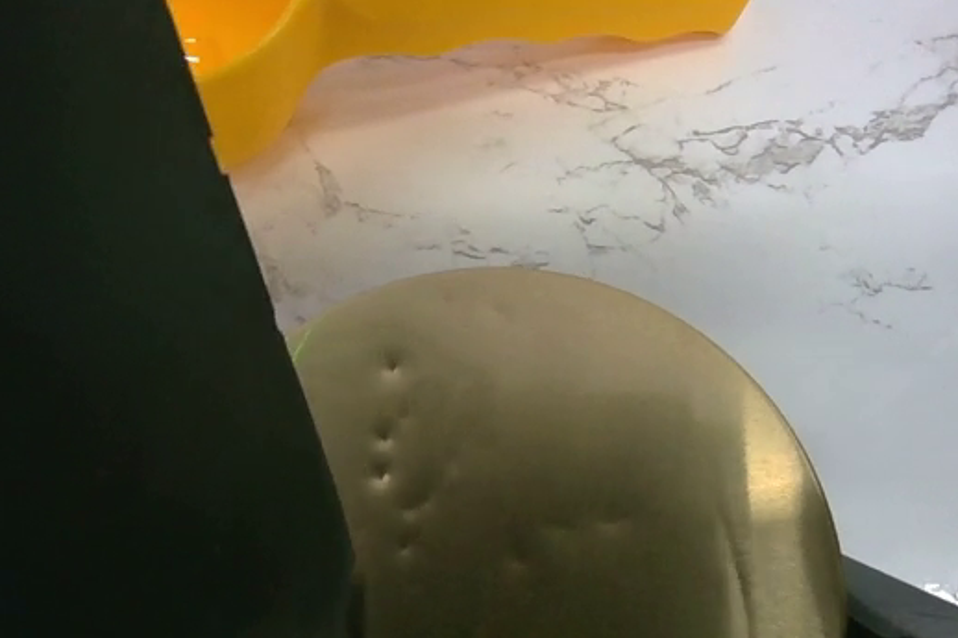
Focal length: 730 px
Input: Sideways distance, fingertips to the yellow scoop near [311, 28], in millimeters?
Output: Close to 41 mm left.
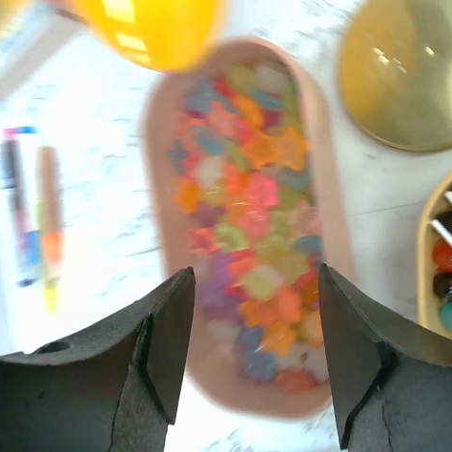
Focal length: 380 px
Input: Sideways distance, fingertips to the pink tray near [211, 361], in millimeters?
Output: Close to 28 mm left.
